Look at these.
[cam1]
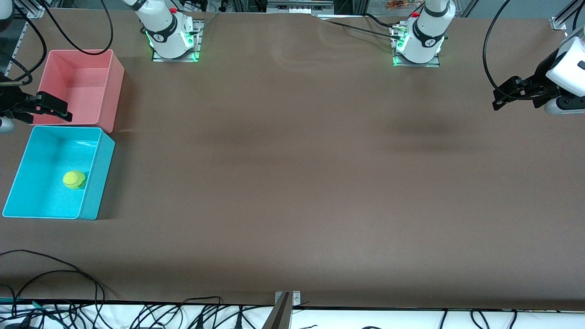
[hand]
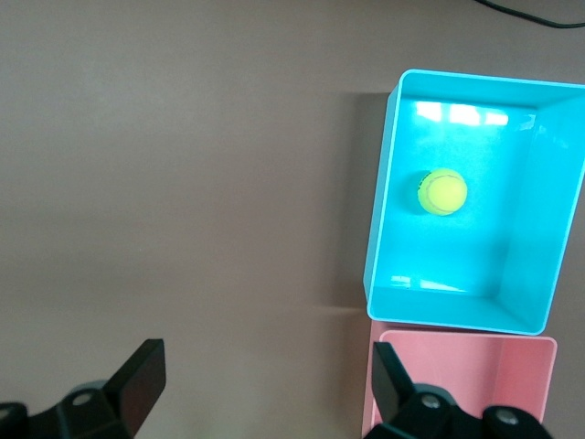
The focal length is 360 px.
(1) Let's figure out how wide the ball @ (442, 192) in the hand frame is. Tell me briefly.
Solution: 66 mm or so.
